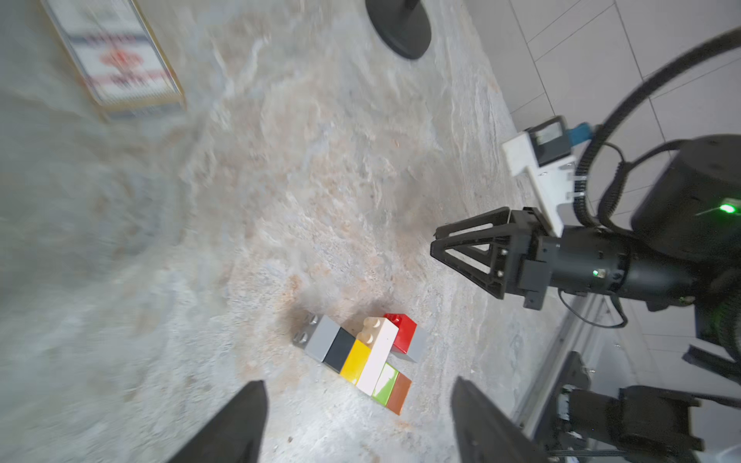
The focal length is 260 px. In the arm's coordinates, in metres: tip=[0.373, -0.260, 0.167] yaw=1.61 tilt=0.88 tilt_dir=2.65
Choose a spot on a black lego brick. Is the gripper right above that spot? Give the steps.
Black lego brick: at (338, 352)
Going straight down, the gripper lands at: (268, 348)
Offset right in the image ≈ 0.050 m
Offset up in the image ≈ -0.004 m
Image right, in the arm's axes = (cos(yaw), sin(yaw)) = (cos(1.61), sin(1.61)) = (-0.039, 0.999)
Image up, in the arm's axes = (-sin(yaw), cos(yaw)) = (-0.999, -0.039)
Move = offset right × image right + offset up × image up = 0.050 × (-0.039, 0.999) + (-0.004) × (-0.999, -0.039) = (0.002, 0.050) m
Target = tip + move = (0.373, -0.260) + (0.002, 0.050) = (0.375, -0.210) m
Length of the move = √(0.002² + 0.050²) = 0.050 m
Lined up (within 0.02 m)? 0.050 ≥ 0.02, so no
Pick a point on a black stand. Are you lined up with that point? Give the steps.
Black stand: at (400, 20)
Going straight down, the gripper lands at: (268, 348)
Offset right in the image ≈ 0.136 m
Offset up in the image ≈ 0.395 m
Image right, in the arm's axes = (cos(yaw), sin(yaw)) = (cos(1.61), sin(1.61)) = (-0.039, 0.999)
Image up, in the arm's axes = (-sin(yaw), cos(yaw)) = (-0.999, -0.039)
Move = offset right × image right + offset up × image up = 0.136 × (-0.039, 0.999) + 0.395 × (-0.999, -0.039) = (-0.400, 0.120) m
Target = tip + move = (0.373, -0.260) + (-0.400, 0.120) = (-0.027, -0.140) m
Length of the move = √((-0.400)² + 0.120²) = 0.418 m
Lined up (within 0.02 m)? 0.418 ≥ 0.02, so no
